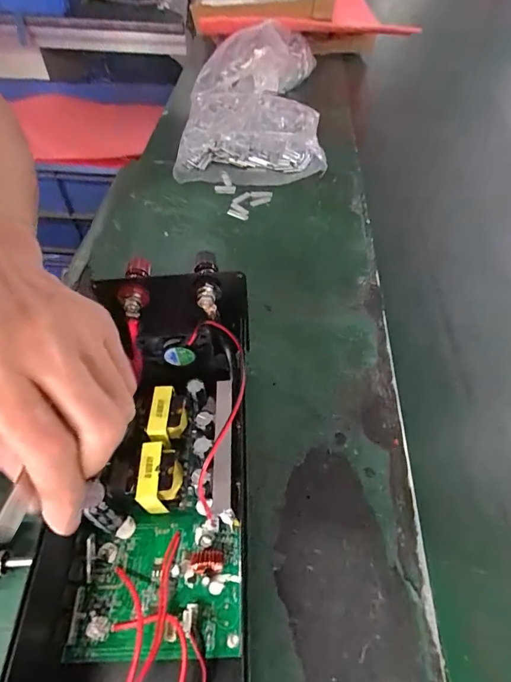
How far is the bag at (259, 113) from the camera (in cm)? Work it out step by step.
Endpoints: (262, 22), (261, 185)
Physical size ≈ 21.6 cm
Apparent size = sqrt((262 - 261)^2 + (185 - 22)^2) = 163 px
Focal length ≈ 410 px
Distance = focal length * physical size / apparent size = 410 * 21.6 / 163 = 54.3 cm
